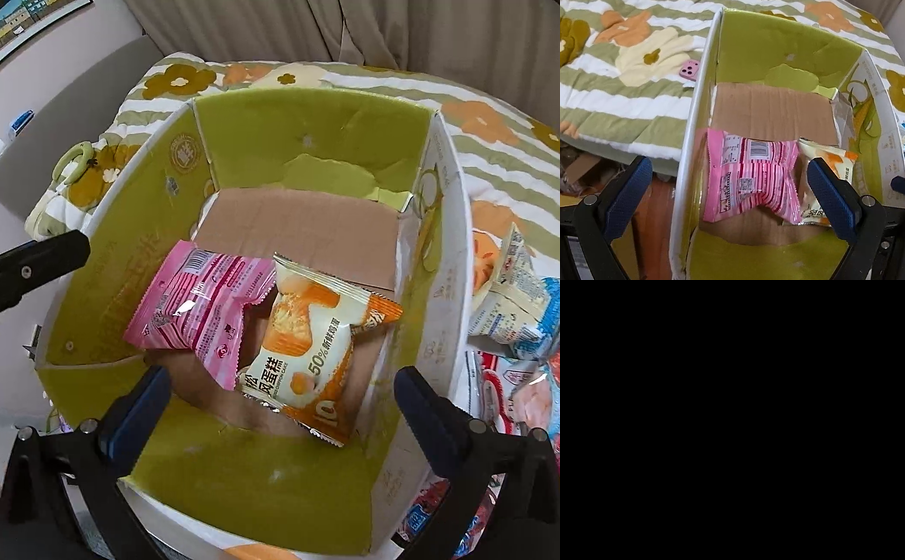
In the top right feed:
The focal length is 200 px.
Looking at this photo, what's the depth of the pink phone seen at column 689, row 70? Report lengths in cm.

56.2

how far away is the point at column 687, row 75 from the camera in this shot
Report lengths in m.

0.555

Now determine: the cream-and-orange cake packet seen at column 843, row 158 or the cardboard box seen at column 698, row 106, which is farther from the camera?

cream-and-orange cake packet

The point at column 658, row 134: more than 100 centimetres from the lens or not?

Nope.

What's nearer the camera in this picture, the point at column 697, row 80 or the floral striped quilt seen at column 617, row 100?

point at column 697, row 80

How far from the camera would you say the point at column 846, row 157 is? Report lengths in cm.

24.5

